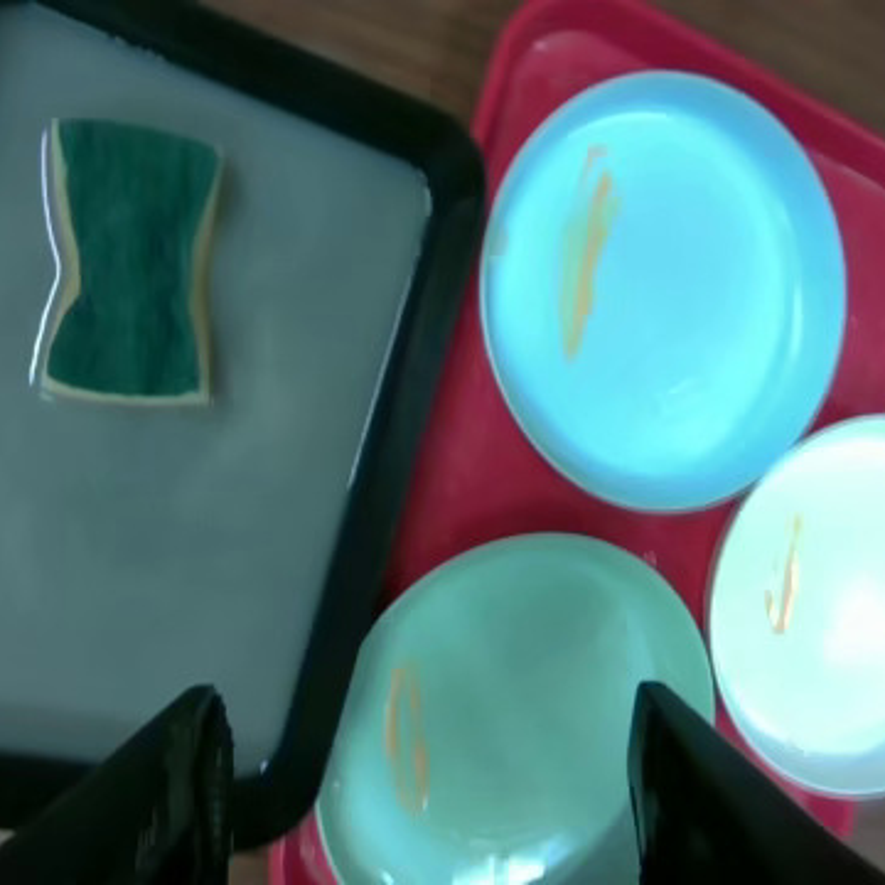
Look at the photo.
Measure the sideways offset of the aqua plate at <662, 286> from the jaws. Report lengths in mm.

Close to 104 millimetres to the right.

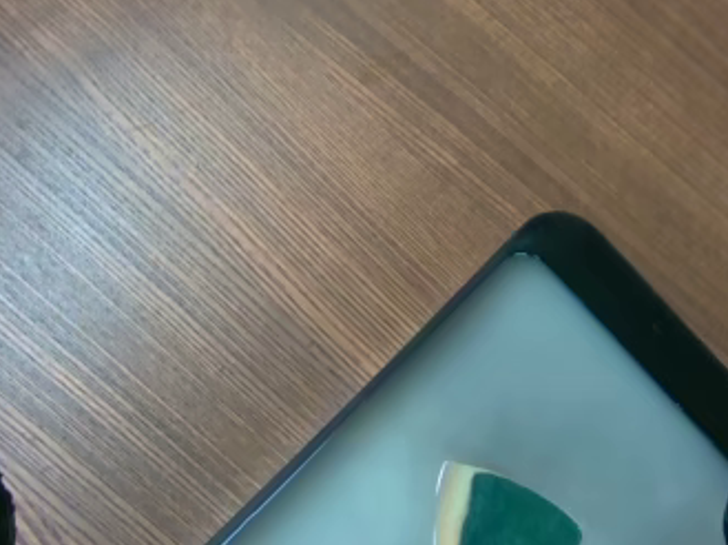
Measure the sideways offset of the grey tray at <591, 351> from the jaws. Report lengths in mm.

Close to 104 millimetres to the right.

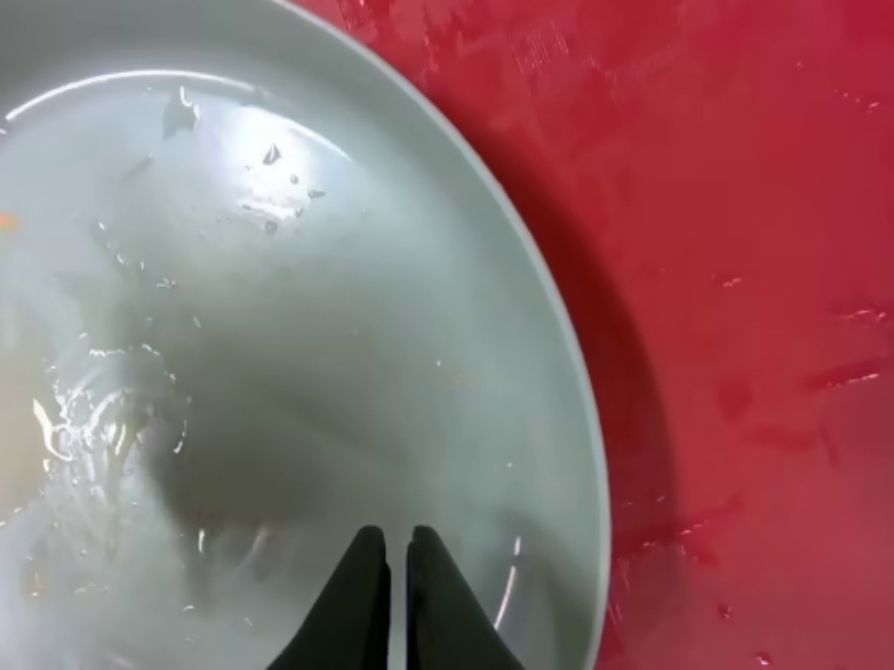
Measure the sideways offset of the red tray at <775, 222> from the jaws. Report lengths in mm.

Close to 60 millimetres to the right.

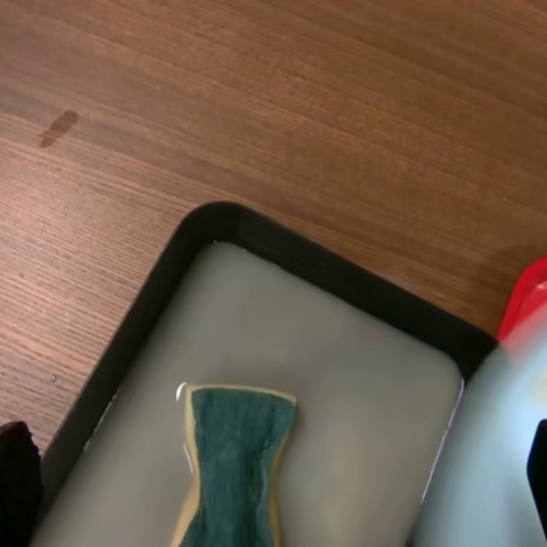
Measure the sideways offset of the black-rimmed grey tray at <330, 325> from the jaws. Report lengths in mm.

Close to 26 millimetres to the right.

